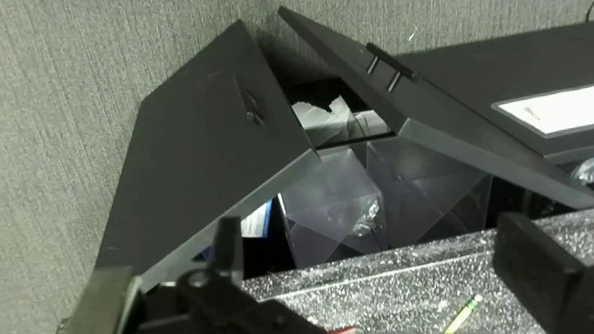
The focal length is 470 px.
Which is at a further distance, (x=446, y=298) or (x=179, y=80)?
(x=179, y=80)

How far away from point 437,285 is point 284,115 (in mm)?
258

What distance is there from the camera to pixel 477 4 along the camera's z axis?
1.270 meters

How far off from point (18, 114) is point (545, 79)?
1.210m

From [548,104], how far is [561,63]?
0.250 metres

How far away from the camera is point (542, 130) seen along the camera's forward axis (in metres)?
0.769

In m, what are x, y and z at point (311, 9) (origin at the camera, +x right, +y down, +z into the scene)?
(0.036, -0.396, 1.190)

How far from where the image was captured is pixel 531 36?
127.9 centimetres

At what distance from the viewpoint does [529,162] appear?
57.5cm

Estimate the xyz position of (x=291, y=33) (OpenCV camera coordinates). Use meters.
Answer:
(-0.015, -0.341, 1.208)

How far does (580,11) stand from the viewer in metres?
1.339

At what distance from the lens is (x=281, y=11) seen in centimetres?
105.3

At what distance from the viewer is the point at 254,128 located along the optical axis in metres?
0.570

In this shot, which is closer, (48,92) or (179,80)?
(179,80)

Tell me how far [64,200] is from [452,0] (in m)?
1.170

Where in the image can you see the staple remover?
(343,333)

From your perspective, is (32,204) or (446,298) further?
(32,204)

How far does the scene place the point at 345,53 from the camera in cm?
73.2
